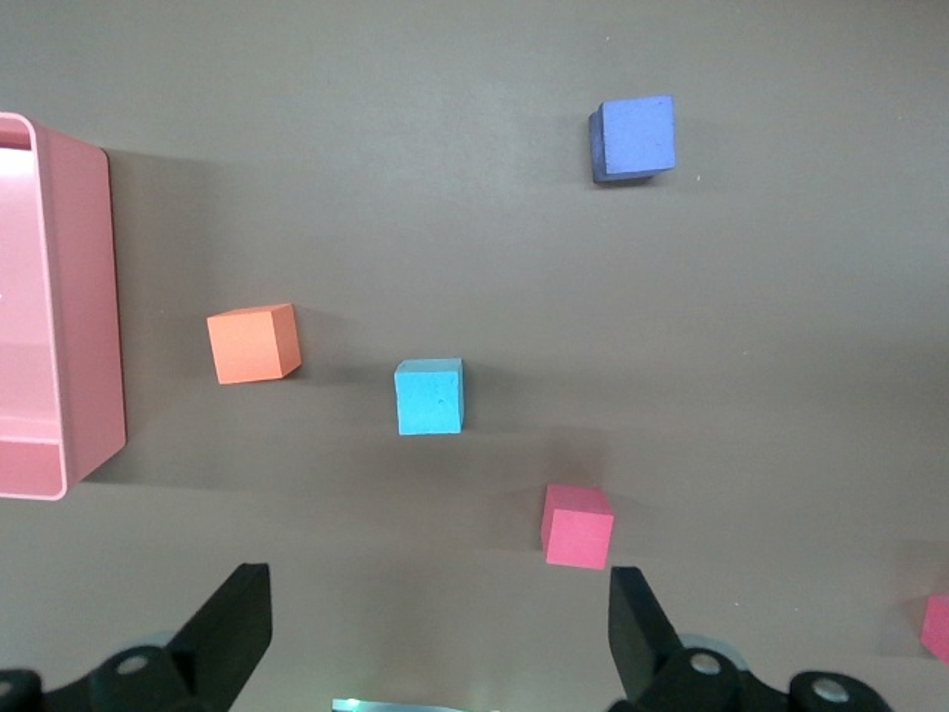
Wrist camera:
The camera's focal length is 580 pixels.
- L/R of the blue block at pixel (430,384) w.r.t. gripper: left
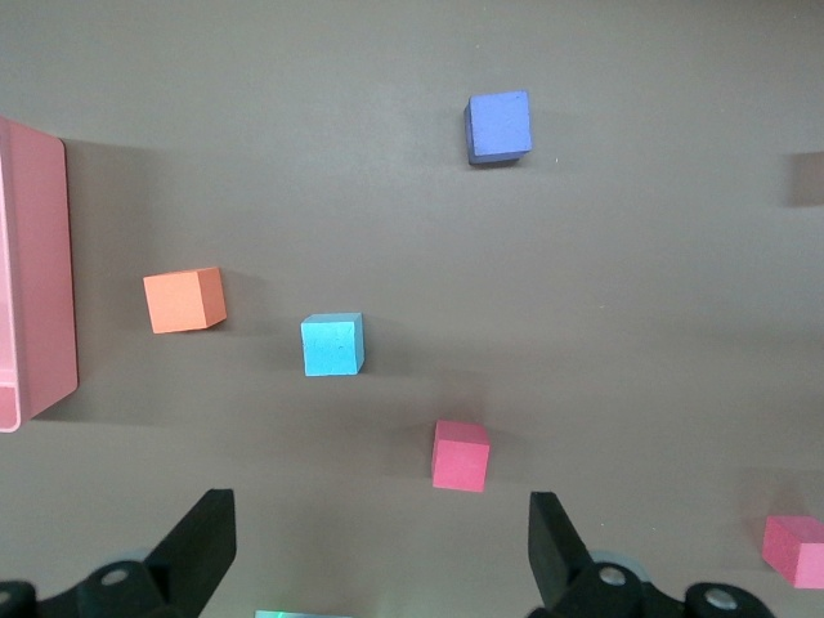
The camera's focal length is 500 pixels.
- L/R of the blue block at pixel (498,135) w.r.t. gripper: right
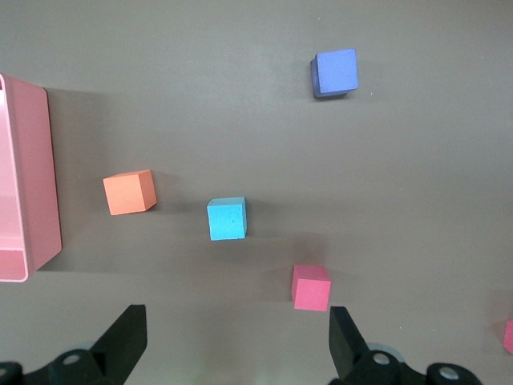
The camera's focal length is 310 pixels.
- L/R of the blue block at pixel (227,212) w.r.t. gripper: left
